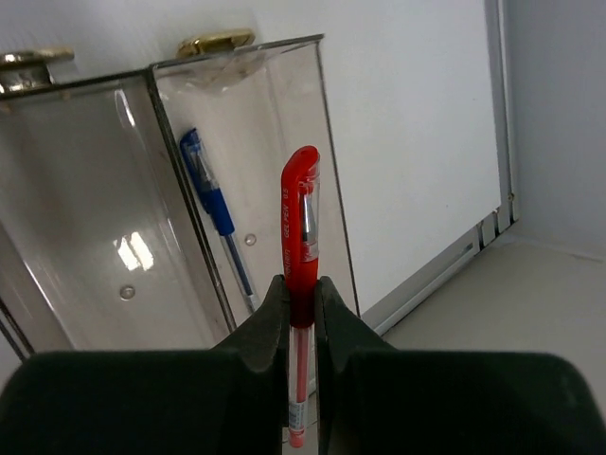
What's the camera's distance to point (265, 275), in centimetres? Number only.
26.4
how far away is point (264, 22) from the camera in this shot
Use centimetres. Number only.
21.8
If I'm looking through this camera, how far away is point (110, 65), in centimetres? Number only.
18.4
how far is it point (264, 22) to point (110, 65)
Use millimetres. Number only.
90
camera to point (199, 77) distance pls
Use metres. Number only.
0.199
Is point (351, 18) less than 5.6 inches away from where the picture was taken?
No.
